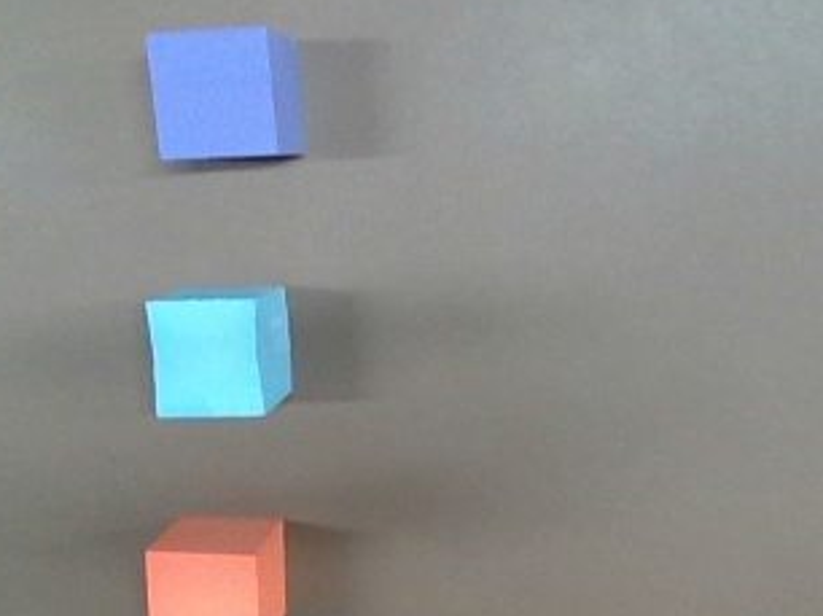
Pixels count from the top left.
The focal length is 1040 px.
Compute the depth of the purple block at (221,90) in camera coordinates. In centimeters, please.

49.7cm

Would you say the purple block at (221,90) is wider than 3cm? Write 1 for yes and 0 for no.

1

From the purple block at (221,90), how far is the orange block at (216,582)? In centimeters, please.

25.6cm

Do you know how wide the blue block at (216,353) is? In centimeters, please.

7.5cm

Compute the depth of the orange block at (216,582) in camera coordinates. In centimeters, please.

56.3cm

